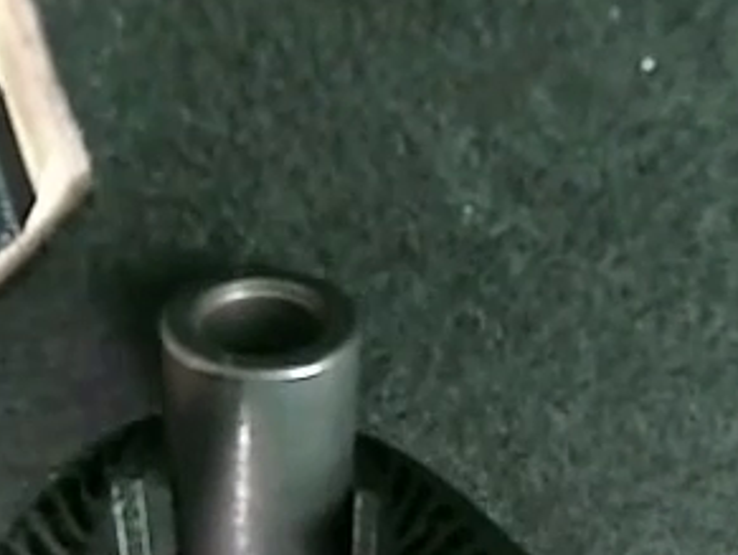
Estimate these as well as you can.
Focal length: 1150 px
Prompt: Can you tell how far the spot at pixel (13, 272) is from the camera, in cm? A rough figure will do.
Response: 12 centimetres

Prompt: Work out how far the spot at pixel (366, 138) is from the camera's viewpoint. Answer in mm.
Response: 117 millimetres

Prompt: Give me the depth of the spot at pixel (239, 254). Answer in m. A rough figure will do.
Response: 0.12 metres

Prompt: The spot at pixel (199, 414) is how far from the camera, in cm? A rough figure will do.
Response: 11 centimetres

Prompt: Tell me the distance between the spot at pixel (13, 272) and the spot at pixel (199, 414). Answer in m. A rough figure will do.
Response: 0.03 metres

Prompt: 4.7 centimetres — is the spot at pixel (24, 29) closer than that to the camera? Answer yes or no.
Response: No

